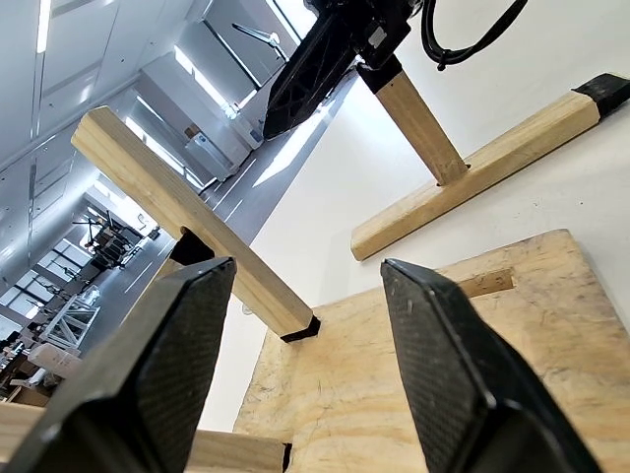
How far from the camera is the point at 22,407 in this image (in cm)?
9.9

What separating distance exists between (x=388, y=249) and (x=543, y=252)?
5.39 inches

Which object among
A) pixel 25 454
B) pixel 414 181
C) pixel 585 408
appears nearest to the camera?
pixel 25 454

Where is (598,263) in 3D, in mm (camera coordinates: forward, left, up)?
(160, -153, -6)

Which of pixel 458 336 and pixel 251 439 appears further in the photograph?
pixel 251 439

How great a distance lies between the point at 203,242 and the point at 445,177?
0.203m

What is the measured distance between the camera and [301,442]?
180mm

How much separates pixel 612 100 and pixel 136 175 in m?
0.343

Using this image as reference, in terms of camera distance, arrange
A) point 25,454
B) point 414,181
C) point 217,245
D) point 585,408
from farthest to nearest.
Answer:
point 414,181 → point 217,245 → point 585,408 → point 25,454

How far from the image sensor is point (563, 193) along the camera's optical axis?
202mm

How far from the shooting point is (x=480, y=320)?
0.062 meters

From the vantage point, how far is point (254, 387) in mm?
242

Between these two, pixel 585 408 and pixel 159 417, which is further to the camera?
pixel 585 408

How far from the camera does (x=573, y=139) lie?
22.7 cm

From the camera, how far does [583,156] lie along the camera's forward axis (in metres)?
0.211

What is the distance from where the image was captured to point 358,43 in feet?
0.598

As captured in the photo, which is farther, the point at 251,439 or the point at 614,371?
the point at 251,439

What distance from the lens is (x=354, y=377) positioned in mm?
186

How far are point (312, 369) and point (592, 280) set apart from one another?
16.6cm

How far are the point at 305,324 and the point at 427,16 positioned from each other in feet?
0.766

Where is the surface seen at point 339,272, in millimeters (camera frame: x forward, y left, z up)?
(318, -26, -22)

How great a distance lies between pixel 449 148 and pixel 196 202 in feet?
0.653

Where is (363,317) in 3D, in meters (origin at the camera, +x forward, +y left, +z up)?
(0.215, -0.035, -0.047)
